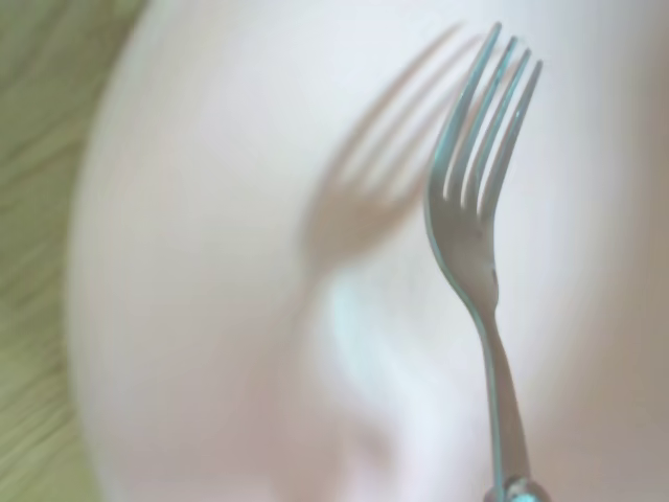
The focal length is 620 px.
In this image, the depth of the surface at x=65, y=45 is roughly nineteen centimetres.
